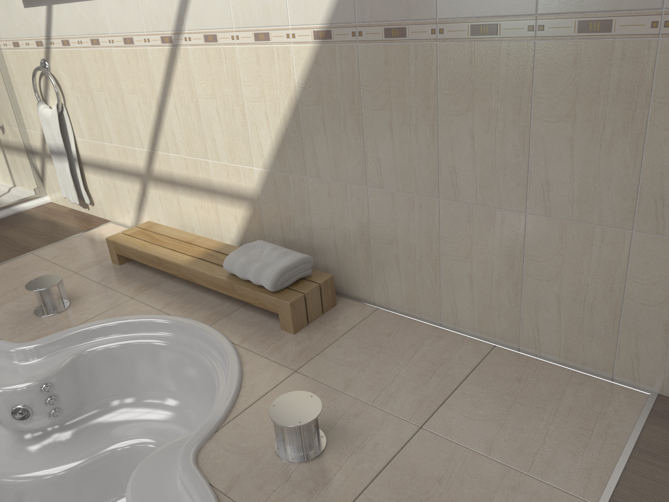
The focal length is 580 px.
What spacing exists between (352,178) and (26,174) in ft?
9.02

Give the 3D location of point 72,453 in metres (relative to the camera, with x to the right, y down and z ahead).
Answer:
(-1.03, 0.80, 2.29)

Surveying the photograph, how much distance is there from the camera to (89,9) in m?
2.86

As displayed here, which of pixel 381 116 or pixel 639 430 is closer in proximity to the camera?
pixel 639 430

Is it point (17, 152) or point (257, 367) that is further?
point (17, 152)

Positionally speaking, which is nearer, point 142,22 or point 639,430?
point 639,430

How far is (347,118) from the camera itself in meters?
2.08

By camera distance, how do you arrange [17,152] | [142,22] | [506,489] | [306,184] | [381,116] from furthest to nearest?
[17,152] → [142,22] → [306,184] → [381,116] → [506,489]

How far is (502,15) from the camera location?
1.60 m

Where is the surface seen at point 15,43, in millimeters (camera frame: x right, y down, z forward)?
(-1917, -1246, 3480)

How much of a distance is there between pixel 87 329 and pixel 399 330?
126cm

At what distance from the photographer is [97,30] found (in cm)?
288

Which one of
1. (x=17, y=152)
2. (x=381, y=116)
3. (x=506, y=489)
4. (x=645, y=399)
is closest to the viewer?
(x=506, y=489)

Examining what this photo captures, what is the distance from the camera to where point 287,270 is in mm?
2217

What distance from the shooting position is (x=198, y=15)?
2.38m

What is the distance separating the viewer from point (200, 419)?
234 cm

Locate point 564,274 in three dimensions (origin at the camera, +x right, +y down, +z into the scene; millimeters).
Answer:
(704, 73, 1777)

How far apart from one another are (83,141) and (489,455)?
2.89 meters

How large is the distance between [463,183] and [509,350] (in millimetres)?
600

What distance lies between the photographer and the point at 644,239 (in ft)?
5.20

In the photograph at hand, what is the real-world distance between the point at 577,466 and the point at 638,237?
0.64 meters

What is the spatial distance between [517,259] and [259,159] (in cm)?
117

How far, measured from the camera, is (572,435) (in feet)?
5.27
